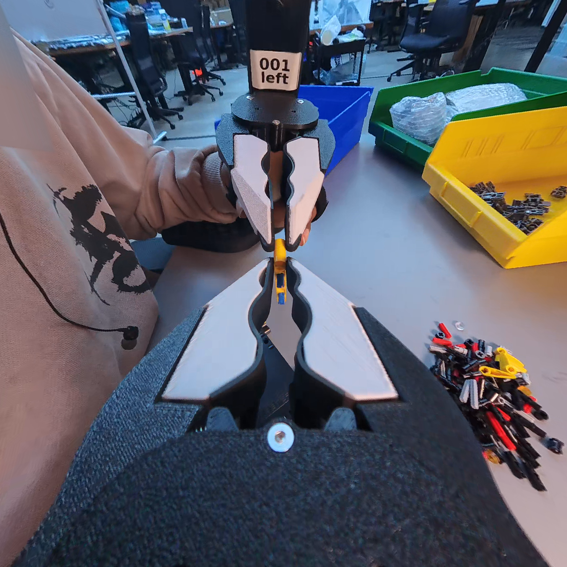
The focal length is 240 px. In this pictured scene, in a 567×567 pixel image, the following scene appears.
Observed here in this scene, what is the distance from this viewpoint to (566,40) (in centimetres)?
362.8

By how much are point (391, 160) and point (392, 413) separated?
0.569 meters

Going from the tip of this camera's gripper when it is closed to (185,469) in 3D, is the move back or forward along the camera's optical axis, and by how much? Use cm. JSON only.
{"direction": "back", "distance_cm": 10.6}

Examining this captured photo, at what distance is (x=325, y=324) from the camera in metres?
0.087

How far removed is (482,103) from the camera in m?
0.439

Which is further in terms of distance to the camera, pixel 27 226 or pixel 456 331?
pixel 456 331

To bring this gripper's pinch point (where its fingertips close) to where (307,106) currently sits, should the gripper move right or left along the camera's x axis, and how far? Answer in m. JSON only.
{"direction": "right", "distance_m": 0.021}

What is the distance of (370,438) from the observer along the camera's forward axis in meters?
0.051

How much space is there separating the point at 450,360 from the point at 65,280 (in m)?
0.333

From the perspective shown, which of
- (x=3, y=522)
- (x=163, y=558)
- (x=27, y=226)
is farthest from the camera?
(x=27, y=226)

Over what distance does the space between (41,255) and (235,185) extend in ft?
0.510

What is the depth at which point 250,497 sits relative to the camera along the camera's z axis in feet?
0.141

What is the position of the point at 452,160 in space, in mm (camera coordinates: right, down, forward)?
(265, -193, 374)

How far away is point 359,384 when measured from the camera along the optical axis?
0.067 m

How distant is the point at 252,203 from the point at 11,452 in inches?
8.44

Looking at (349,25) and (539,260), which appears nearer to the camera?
(539,260)

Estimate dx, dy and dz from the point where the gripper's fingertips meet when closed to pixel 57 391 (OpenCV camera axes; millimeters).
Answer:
(-161, 91, 16)

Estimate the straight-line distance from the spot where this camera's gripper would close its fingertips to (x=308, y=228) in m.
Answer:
0.079

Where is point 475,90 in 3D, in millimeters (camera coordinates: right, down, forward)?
(381, -384, 473)

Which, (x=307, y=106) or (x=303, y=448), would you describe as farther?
(x=307, y=106)

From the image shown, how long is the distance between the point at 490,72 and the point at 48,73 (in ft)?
2.604

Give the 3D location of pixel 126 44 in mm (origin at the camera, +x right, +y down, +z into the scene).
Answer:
(-1638, -2496, 2487)

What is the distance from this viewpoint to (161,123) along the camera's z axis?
10.567 ft

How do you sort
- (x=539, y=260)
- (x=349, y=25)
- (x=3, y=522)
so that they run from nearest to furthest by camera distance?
1. (x=3, y=522)
2. (x=539, y=260)
3. (x=349, y=25)

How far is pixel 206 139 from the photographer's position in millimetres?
2734

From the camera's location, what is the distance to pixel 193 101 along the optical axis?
151.66 inches

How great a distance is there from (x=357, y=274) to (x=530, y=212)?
26.3 cm
